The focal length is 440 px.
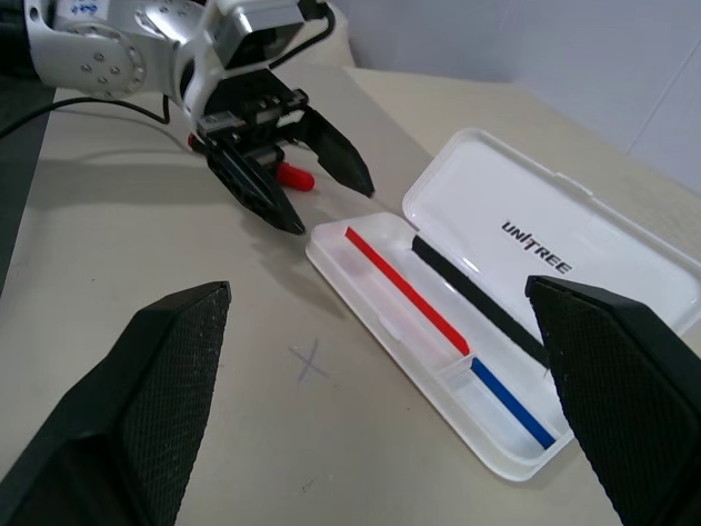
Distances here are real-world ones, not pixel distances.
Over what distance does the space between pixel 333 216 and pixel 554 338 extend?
29.6 cm

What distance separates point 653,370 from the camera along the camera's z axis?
0.210 feet

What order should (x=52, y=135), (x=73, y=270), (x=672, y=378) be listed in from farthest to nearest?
(x=52, y=135) → (x=73, y=270) → (x=672, y=378)

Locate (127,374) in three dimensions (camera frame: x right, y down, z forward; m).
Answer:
(-0.032, 0.016, 0.062)

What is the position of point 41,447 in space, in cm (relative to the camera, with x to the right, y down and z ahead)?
(-3.9, 2.3, 5.4)

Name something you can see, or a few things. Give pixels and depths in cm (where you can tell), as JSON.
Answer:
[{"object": "black band", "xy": [477, 300]}, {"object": "thin blue strip", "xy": [512, 408], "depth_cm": 25.4}, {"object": "thin red strip", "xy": [404, 291], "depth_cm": 31.2}]

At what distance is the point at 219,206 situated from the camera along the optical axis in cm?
33.1

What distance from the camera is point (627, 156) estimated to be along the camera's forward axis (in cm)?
72.5

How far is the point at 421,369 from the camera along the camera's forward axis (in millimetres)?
260

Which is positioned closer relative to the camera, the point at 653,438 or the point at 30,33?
the point at 653,438

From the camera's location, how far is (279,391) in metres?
0.237

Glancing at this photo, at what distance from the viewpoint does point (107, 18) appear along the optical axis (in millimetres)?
260

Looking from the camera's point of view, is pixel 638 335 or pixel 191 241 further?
pixel 191 241

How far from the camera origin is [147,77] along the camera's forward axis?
0.284 metres

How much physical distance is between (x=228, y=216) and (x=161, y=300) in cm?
25.4

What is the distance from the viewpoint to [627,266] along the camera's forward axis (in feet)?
0.876

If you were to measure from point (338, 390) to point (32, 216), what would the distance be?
0.225m
